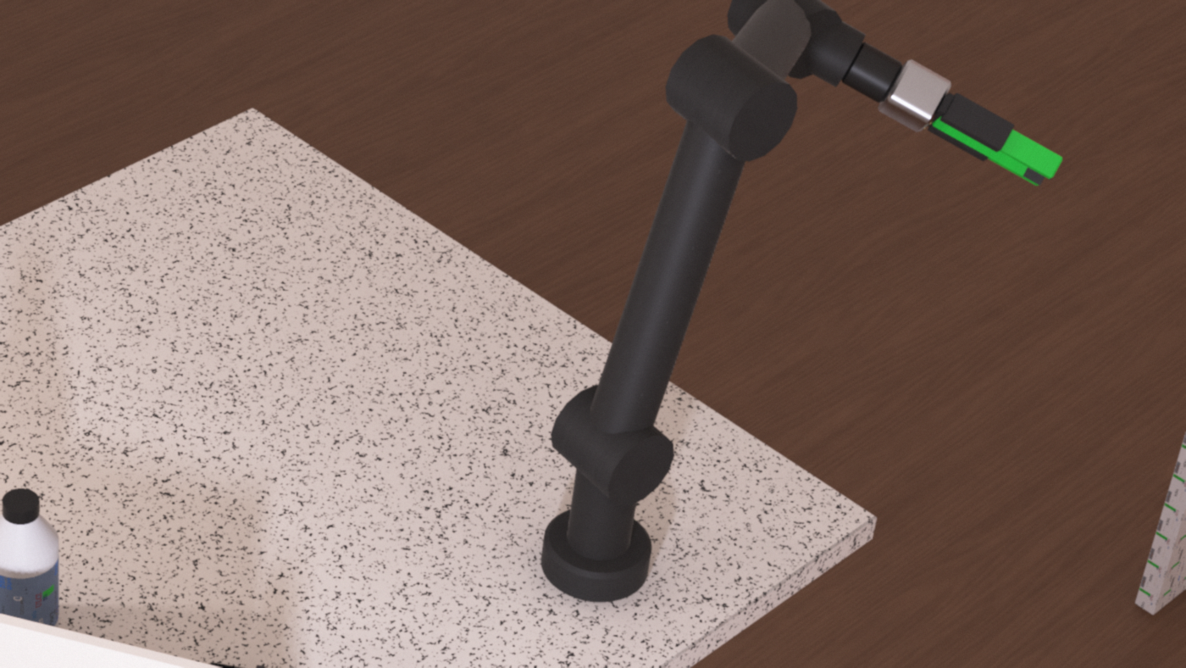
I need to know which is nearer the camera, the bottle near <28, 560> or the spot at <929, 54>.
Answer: bottle near <28, 560>
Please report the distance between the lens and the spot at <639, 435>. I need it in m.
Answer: 2.59
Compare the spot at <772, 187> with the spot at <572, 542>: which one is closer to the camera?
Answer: spot at <572, 542>
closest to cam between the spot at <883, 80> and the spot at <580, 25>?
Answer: spot at <883, 80>
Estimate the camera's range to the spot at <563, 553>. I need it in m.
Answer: 2.68
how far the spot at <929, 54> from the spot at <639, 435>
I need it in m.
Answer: 2.71
